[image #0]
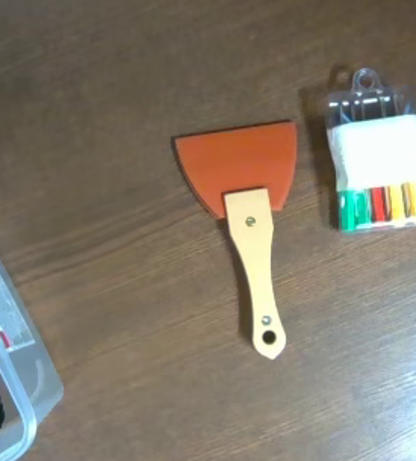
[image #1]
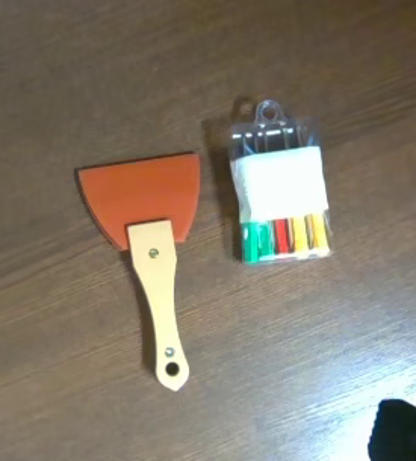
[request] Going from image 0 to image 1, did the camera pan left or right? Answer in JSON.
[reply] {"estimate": "right"}
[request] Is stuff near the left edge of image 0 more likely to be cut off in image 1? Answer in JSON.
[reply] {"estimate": "yes"}
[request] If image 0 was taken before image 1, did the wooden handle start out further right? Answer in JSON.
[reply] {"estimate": "yes"}
